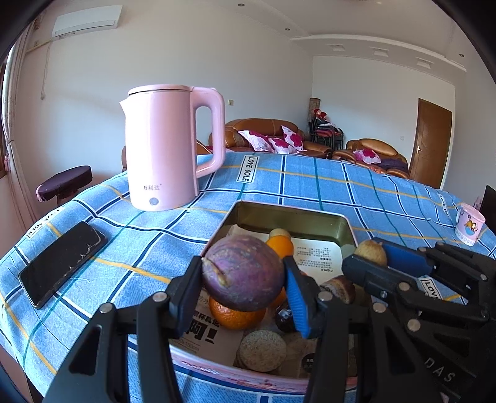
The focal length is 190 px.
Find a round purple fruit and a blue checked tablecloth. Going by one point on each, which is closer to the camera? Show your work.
Round purple fruit: pixel (241, 272), depth ≈ 9.1 cm
Blue checked tablecloth: pixel (310, 185), depth ≈ 38.0 cm
Compare the depths: 9.1 < 38.0
Closer to the camera: round purple fruit
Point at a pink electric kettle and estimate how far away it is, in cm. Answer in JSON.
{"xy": [164, 155], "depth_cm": 27.9}
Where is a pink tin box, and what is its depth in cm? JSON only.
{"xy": [291, 217], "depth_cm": 24.5}
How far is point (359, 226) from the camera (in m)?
0.281
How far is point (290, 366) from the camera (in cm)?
10.6
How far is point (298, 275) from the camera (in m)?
0.093
